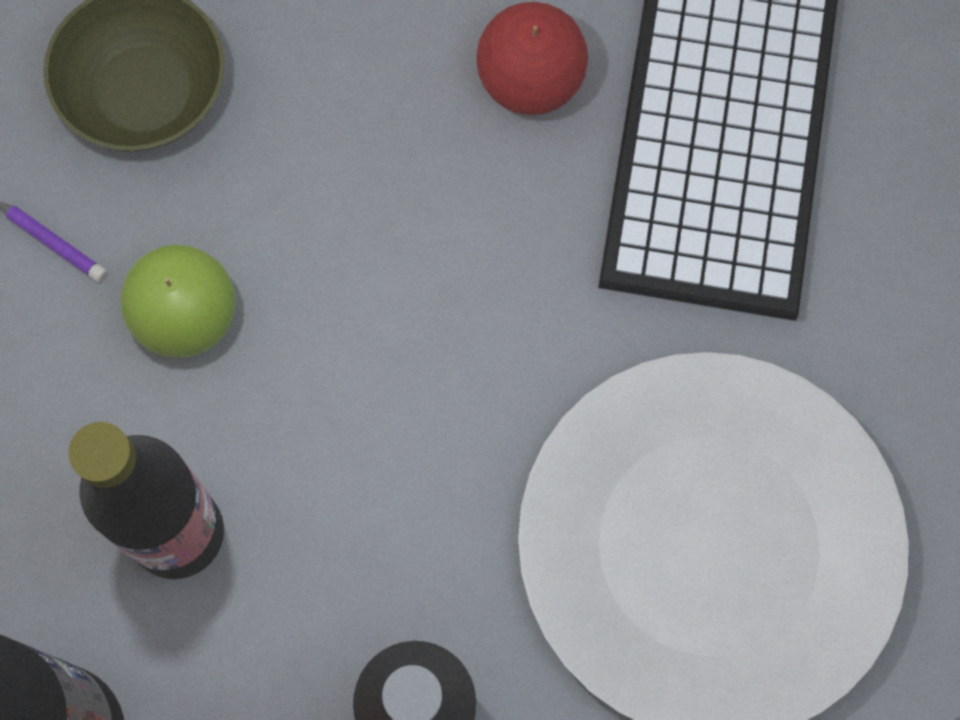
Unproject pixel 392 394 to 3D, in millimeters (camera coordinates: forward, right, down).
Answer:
(1058, -56, 22)

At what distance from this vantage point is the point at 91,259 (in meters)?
1.073

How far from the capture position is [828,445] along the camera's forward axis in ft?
3.406

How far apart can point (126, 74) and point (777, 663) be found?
1.883 ft

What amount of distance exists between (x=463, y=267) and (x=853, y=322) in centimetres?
25.7

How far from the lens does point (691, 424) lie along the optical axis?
1.048m

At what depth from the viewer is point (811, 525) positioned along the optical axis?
3.393ft

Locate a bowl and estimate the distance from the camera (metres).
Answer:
(133,71), 1.112 metres

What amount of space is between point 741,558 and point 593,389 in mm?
140

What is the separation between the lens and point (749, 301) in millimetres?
1063

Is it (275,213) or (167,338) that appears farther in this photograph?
(275,213)

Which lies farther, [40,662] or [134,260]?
[134,260]

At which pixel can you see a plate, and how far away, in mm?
(713, 542), 1031 mm

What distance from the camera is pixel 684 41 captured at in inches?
43.67

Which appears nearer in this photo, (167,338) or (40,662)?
(40,662)

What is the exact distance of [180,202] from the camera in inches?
42.97

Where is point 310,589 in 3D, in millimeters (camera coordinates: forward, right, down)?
(1023, -105, 142)

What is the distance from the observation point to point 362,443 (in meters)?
1.049

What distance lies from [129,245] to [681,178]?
365 millimetres
